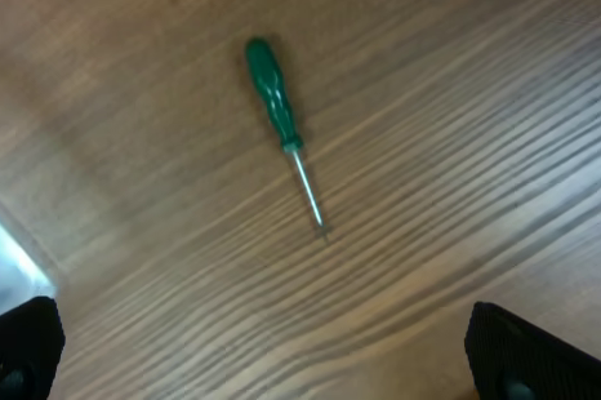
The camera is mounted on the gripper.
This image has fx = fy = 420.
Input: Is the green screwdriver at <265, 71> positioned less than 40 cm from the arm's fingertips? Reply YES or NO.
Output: YES
